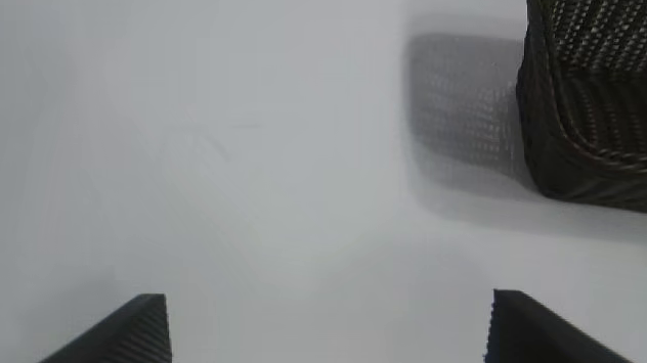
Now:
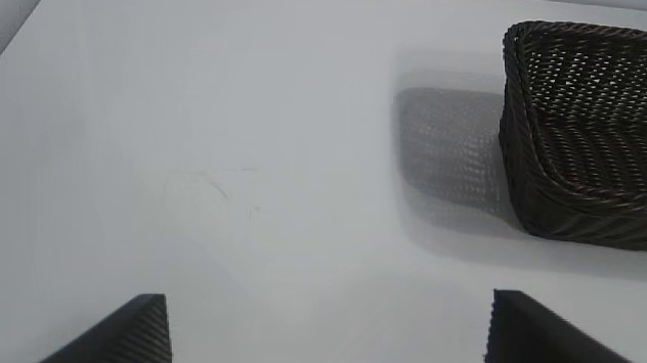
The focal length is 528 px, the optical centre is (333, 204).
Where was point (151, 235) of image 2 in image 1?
[147, 196]
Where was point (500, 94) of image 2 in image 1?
[519, 42]
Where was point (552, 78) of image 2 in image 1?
[577, 24]
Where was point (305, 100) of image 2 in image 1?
[309, 48]
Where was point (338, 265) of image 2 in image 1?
[342, 228]
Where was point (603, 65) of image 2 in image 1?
[634, 10]
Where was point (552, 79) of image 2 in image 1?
[577, 25]
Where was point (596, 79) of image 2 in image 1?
[625, 25]
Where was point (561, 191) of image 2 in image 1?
[582, 155]
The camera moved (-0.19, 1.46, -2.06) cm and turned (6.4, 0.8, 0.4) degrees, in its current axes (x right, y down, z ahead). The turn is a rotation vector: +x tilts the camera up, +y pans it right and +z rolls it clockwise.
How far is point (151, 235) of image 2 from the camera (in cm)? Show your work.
Same point in image 1: (147, 196)
Lens distortion: small
With the camera's turn undone = (147, 196) rotated by (-6.4, -0.8, -0.4) degrees = (138, 257)
Parallax in y = 257 − 235 = 22 px
Pixels from centre = 257 − 204 = 53 px
Depth = (focal length × move down − pixels from centre × move ahead) ÷ parallax = (528 × 1.46 − 53 × (-2.06)) ÷ 22 = (770.88 − (-109.18)) ÷ 22 = 880.06 ÷ 22 = 40.0 cm
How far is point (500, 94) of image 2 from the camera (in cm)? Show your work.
Same point in image 1: (519, 42)
Lens distortion: small
With the camera's turn undone = (519, 42) rotated by (-6.4, -0.8, -0.4) degrees = (505, 104)
Parallax in y = 104 − 94 = 10 px
Pixels from centre = 104 − 204 = -100 px
Depth = (focal length × move down − pixels from centre × move ahead) ÷ parallax = (528 × 1.46 − (-100) × (-2.06)) ÷ 10 = (770.88 − 206) ÷ 10 = 564.88 ÷ 10 = 56.5 cm
